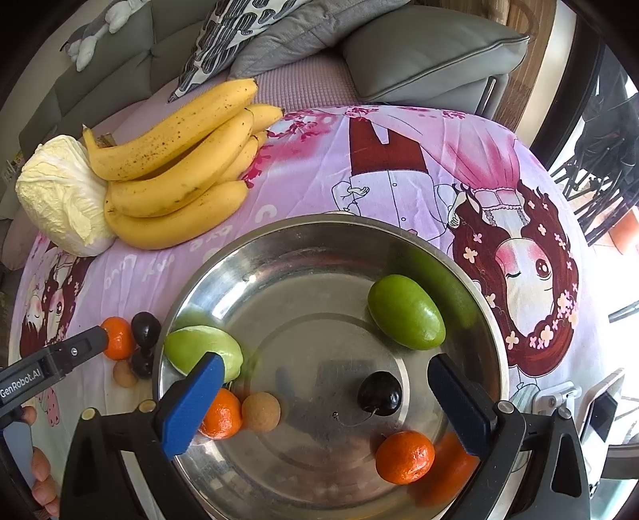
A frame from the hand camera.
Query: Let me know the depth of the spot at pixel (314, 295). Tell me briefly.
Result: Approximately 18.1 cm.
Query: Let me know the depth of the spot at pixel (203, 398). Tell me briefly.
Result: Approximately 8.3 cm.
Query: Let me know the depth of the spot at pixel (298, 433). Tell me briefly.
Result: Approximately 14.6 cm.
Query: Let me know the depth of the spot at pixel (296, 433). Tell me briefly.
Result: Approximately 14.6 cm.
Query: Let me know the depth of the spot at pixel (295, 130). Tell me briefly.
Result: Approximately 26.8 cm.
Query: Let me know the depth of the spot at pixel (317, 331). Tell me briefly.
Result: Approximately 17.2 cm.
